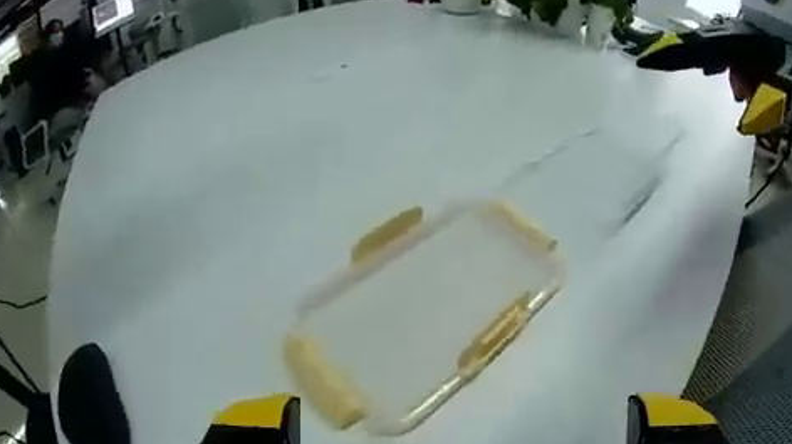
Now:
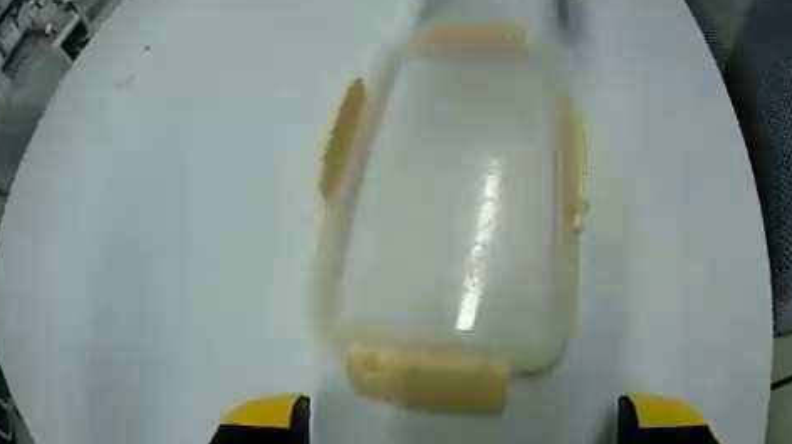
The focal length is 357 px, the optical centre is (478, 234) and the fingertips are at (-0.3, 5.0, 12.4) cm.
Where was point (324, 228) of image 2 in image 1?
[334, 277]
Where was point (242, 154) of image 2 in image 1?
[330, 196]
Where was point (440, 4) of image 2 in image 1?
[520, 191]
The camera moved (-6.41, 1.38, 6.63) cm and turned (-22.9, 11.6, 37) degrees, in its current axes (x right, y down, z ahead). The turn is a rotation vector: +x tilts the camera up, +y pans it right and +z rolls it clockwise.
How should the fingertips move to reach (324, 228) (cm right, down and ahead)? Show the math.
Match in image 1: (334, 277)
Lens distortion: small
Corrected for the turn = (334, 277) rotated by (22.9, -11.6, -37) degrees = (265, 249)
Disparity in x = 265 - 324 = -59 px
Pixels from centre = 265 - 478 = -213 px
Depth = (focal length * move right - pixels from centre * move ahead) / disparity = (357 * (-6.41) - (-213) * 6.63) / (-59) = (-2288.37 - (-1412.19)) / (-59) = -876.18 / (-59) = 14.9 cm
Right of the camera ~ -6.9 cm
Down from the camera ~ -0.3 cm
Offset = (right, down, depth) - fingertips = (-6.9, -0.3, 14.9) - (-0.3, 5.0, 12.4) = (-6.6, -5.3, 2.5) cm
Between the fingers? no
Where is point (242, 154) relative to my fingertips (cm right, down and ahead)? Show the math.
Match in image 1: (330, 196)
Lens distortion: too large to triangulate
Estimated depth ~ 17.5 cm
Right of the camera ~ -14.1 cm
Down from the camera ~ -4.8 cm
Offset = (right, down, depth) - fingertips = (-14.1, -4.8, 17.5) - (-0.3, 5.0, 12.4) = (-13.8, -9.8, 5.1) cm
Between the fingers? no
